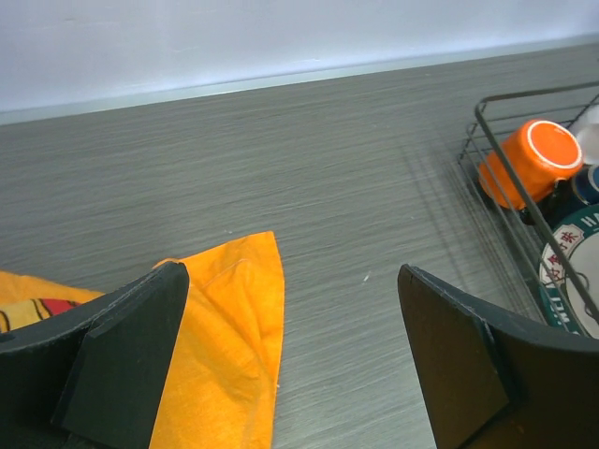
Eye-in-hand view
Question: Please verify whether the lens is less than 1 metre from the surface at column 510, row 238.
Answer: yes

Question: Checking: how far is the surface at column 180, row 19 from my camera right now?
Answer: The surface at column 180, row 19 sits about 0.470 metres away.

Question: Find the distance between the surface at column 180, row 19 and the surface at column 44, row 35.
Answer: Just about 0.161 metres.

Question: From the camera, how far is the surface at column 328, row 23?
Answer: Estimated at 0.541 metres.

Question: Next: the surface at column 124, row 434 or the surface at column 312, row 270, which is closer to the camera?
Answer: The surface at column 124, row 434.

Question: Quick one: depth of the surface at column 231, row 240?
Answer: That's 0.447 metres.

